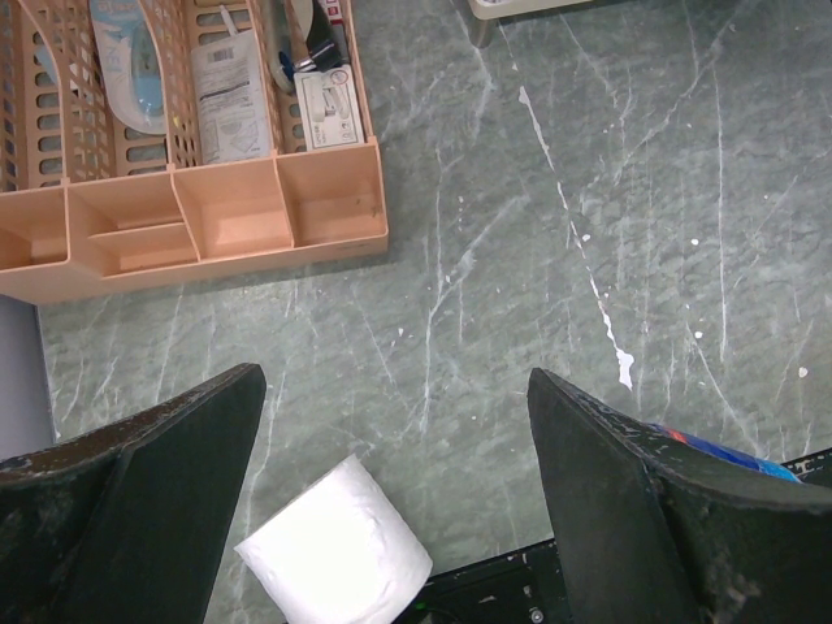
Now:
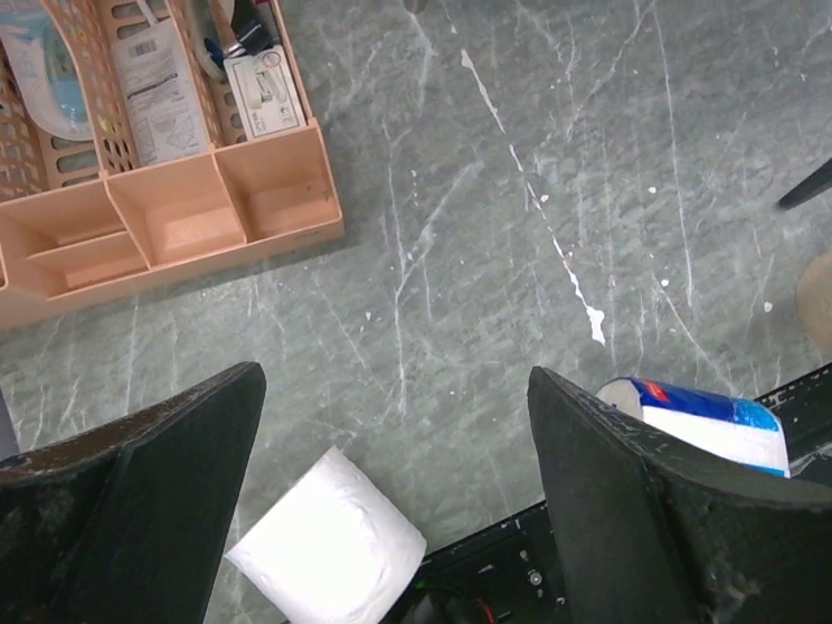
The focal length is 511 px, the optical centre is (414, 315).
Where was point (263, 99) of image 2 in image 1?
[326, 113]
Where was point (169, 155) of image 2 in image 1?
[231, 156]
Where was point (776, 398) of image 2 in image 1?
[803, 466]
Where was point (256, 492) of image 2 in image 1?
[270, 490]
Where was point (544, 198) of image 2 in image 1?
[585, 237]
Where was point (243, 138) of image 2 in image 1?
[303, 148]
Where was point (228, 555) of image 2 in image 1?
[236, 549]
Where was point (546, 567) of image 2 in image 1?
[548, 606]
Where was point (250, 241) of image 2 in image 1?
[297, 245]
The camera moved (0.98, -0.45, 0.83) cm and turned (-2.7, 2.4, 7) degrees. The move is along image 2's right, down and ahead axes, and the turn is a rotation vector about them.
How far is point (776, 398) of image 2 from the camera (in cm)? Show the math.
Match in image 1: (803, 466)
Lens distortion: small
Without the rotation = (803, 466) rotated by (2.7, -2.4, -7) degrees = (780, 391)
Disparity in y = 391 - 398 = -7 px, too small to triangulate
Estimated depth ≈ 47.8 cm
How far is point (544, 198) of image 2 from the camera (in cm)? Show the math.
Match in image 1: (585, 237)
Lens distortion: small
Without the rotation = (585, 237) rotated by (2.7, -2.4, -7) degrees = (551, 194)
Disparity in x = 551 - 544 = 7 px, too small to triangulate
Estimated depth ≈ 49.5 cm
